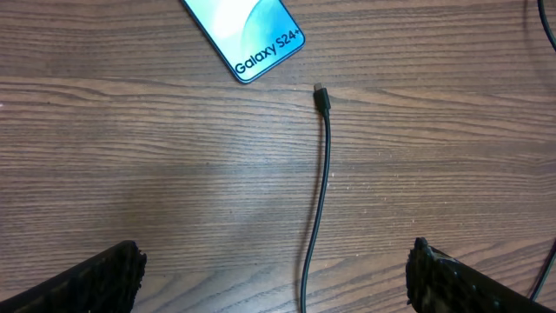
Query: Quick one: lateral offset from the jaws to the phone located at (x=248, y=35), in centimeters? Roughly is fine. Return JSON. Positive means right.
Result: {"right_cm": -3}
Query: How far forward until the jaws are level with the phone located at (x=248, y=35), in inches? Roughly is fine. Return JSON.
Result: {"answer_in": 8}
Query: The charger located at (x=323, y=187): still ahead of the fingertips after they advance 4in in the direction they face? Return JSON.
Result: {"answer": true}
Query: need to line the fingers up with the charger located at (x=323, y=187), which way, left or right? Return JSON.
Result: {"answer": "right"}
